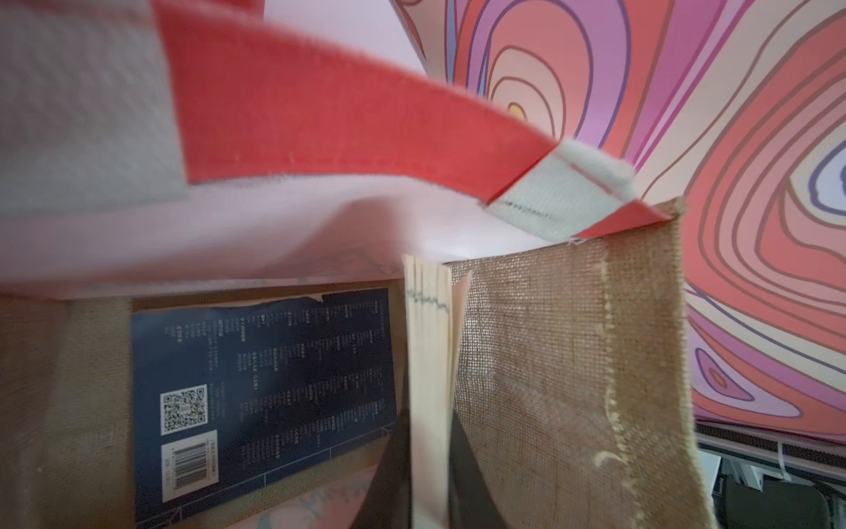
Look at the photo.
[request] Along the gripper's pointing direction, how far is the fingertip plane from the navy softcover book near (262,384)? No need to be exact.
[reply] 0.11 meters.
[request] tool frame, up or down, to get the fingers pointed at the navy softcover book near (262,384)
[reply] Down.
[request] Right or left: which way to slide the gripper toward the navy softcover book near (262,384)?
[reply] Left.
